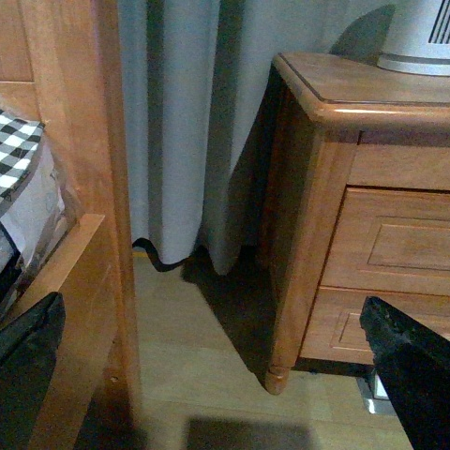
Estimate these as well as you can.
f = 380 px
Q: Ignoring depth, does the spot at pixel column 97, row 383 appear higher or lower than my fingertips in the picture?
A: lower
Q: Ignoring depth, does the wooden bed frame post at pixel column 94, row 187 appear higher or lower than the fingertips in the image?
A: higher
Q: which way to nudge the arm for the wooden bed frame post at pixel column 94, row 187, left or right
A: left
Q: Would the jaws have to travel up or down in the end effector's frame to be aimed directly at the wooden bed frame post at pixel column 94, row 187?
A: down
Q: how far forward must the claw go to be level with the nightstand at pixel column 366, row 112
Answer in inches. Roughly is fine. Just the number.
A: 12
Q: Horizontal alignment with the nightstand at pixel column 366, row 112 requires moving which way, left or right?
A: right
